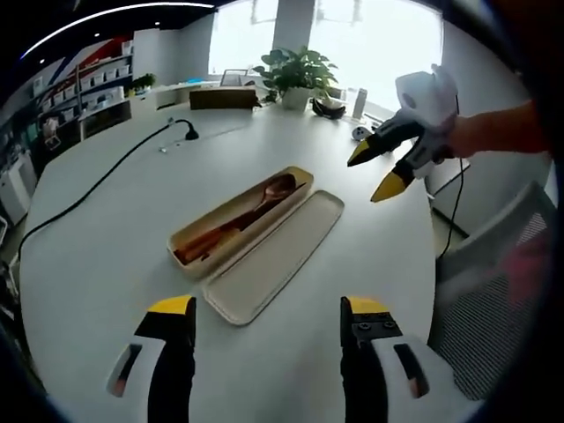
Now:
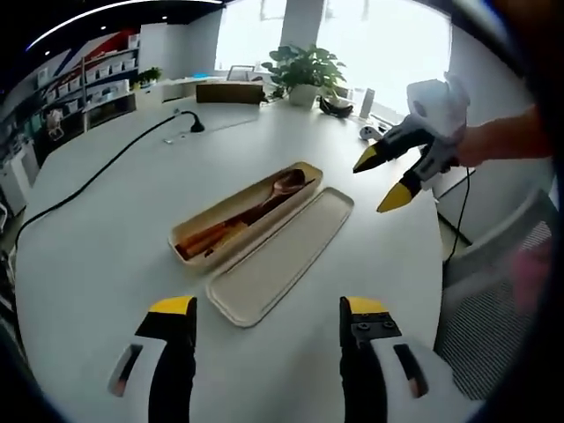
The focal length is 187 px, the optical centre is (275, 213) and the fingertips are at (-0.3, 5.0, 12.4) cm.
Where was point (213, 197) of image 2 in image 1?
[208, 204]
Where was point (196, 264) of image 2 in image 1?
[194, 269]
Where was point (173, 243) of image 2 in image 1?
[171, 249]
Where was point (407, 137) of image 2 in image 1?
[399, 130]
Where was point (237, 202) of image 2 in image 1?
[231, 208]
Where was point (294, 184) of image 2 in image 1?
[285, 189]
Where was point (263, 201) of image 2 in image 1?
[256, 206]
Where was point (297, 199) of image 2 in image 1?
[289, 203]
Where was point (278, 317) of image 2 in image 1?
[272, 316]
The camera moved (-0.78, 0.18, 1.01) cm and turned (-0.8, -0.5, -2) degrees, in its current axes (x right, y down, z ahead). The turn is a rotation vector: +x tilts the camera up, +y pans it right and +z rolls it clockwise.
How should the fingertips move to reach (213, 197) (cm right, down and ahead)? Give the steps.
In image 1: (208, 204)
Lens distortion: small
Without the rotation = (208, 204) rotated by (0.8, 0.5, 2) degrees = (210, 199)
Shift in x = 210 - 213 = -3 px, too small to triangulate
Depth by eye ≈ 24.2 cm
Right of the camera ≈ -8.4 cm
Down from the camera ≈ -2.1 cm
Offset = (right, down, depth) - fingertips = (-8.4, -2.1, 24.2) - (-0.3, 5.0, 12.4) = (-8.1, -7.1, 11.8) cm
Would closing now pinch that exact spot? no
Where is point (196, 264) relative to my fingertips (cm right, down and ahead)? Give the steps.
In image 1: (194, 269)
Lens distortion: small
Without the rotation = (194, 269) rotated by (0.8, 0.5, 2) degrees = (194, 263)
Shift in x = 194 - 196 = -2 px, too small to triangulate
Depth by eye ≈ 14.9 cm
Right of the camera ≈ -6.9 cm
Down from the camera ≈ 4.5 cm
Offset = (right, down, depth) - fingertips = (-6.9, 4.5, 14.9) - (-0.3, 5.0, 12.4) = (-6.6, -0.5, 2.5) cm
Would closing now pinch that exact spot? no
